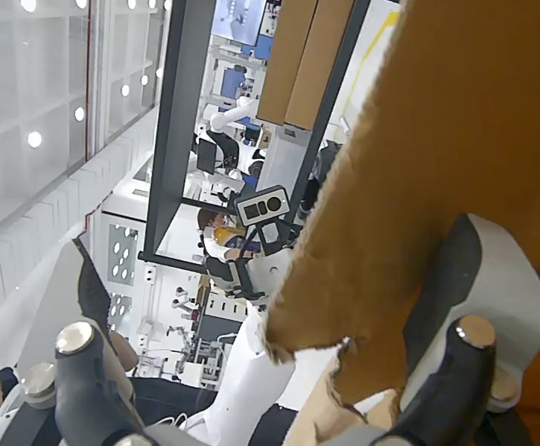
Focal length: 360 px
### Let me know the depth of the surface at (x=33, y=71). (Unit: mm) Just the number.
4052

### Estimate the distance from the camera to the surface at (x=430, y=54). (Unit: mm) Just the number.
84

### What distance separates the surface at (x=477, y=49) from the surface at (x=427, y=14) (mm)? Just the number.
16

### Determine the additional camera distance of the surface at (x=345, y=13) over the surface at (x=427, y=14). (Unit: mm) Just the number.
602

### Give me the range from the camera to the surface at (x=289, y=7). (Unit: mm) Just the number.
700

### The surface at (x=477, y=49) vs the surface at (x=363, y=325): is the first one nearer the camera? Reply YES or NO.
YES

